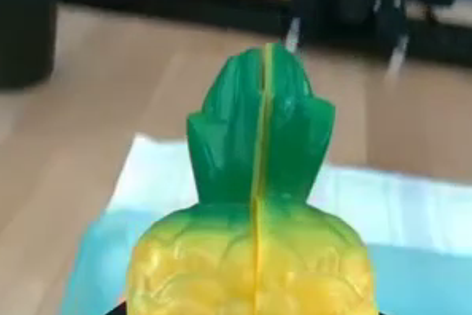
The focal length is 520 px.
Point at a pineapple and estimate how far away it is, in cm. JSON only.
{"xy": [251, 312], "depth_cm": 7.0}
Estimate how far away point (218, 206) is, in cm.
8.1
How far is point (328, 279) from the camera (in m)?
0.073
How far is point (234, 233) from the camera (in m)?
0.075
